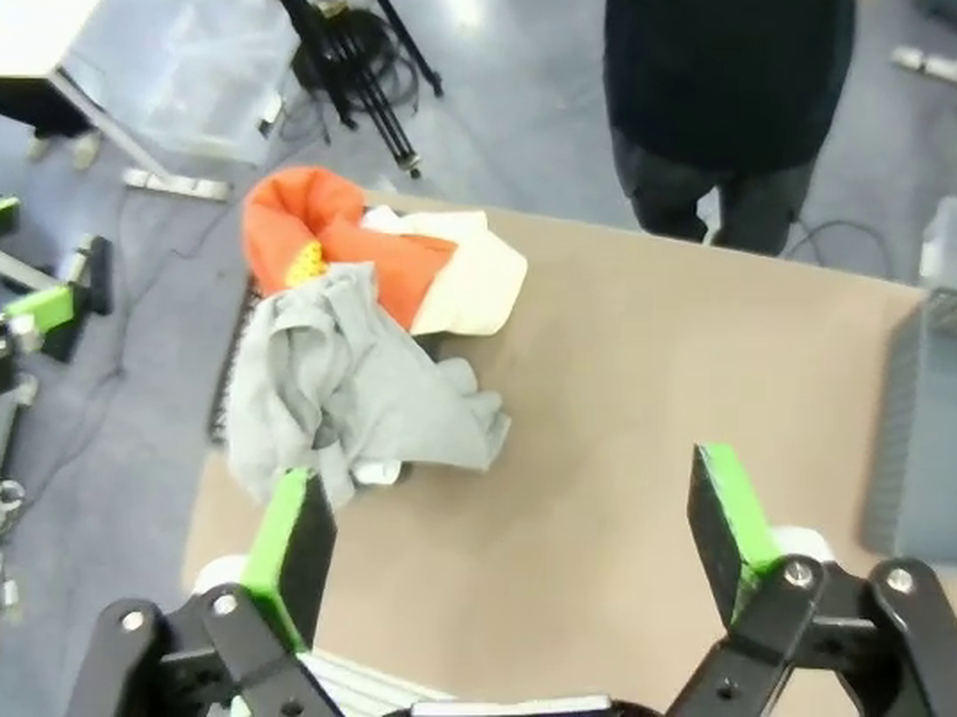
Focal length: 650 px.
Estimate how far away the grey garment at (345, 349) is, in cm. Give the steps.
Actual size ≈ 18.5 cm
Endpoints: (327, 272), (373, 461)
Apparent size = sqrt((373 - 327)^2 + (461 - 272)^2) = 195 px
Distance = focal length * actual size / apparent size = 650 * 18.5 / 195 = 61.7 cm
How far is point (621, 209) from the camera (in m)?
1.752
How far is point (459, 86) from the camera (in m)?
1.946
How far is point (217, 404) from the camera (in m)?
0.660
